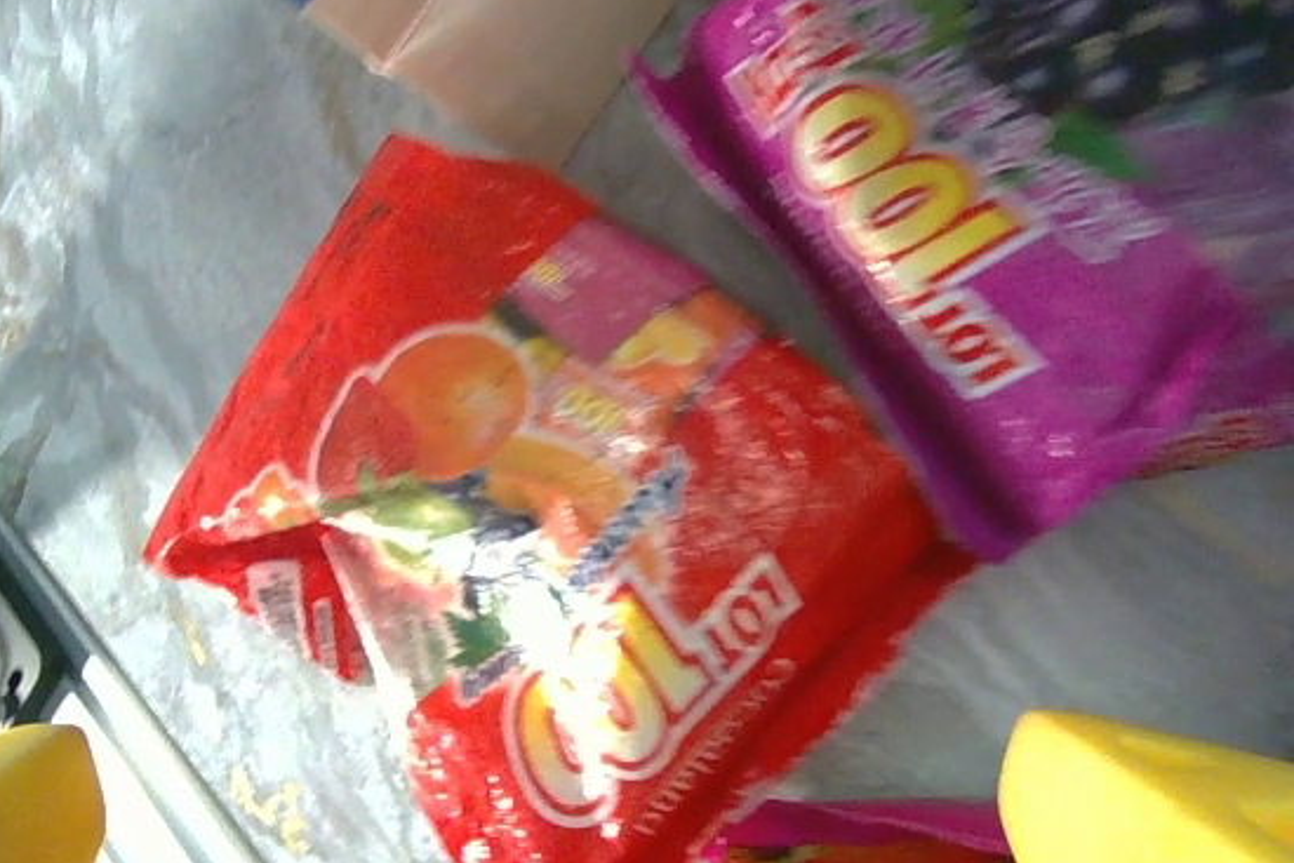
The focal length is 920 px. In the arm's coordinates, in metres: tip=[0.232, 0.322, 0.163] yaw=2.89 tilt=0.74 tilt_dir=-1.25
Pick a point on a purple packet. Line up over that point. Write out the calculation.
Purple packet: pixel (1003, 125)
Going straight down, the gripper lands at: (764, 669)
Error right in the image ≈ 0.049 m
Error up in the image ≈ 0.092 m
Image right, in the arm's axes = (cos(yaw), sin(yaw)) = (cos(2.89), sin(2.89)) = (-0.969, 0.249)
Image up, in the arm's axes = (-sin(yaw), cos(yaw)) = (-0.249, -0.969)
Move = error right * image right + error up * image up = 0.049 * (-0.969, 0.249) + 0.092 * (-0.249, -0.969) = (-0.070, -0.077) m
New position = tip + move = (0.232, 0.322) + (-0.070, -0.077) = (0.162, 0.245) m
Length of the move = sqrt((-0.070)^2 + (-0.077)^2) = 0.104 m
Lined up before moving (within 0.02 m)? 0.104 >= 0.02, so no
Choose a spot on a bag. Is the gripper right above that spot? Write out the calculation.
Bag: pixel (631, 549)
Going straight down, the gripper lands at: (764, 669)
Error right in the image ≈ -0.019 m
Error up in the image ≈ 0.022 m
Image right, in the arm's axes = (cos(yaw), sin(yaw)) = (cos(2.89), sin(2.89)) = (-0.969, 0.249)
Image up, in the arm's axes = (-sin(yaw), cos(yaw)) = (-0.249, -0.969)
Move = error right * image right + error up * image up = -0.019 * (-0.969, 0.249) + 0.022 * (-0.249, -0.969) = (0.013, -0.026) m
New position = tip + move = (0.232, 0.322) + (0.013, -0.026) = (0.245, 0.296) m
Length of the move = sqrt(0.013^2 + (-0.026)^2) = 0.029 m
Lined up (within 0.02 m)? 0.029 >= 0.02, so no
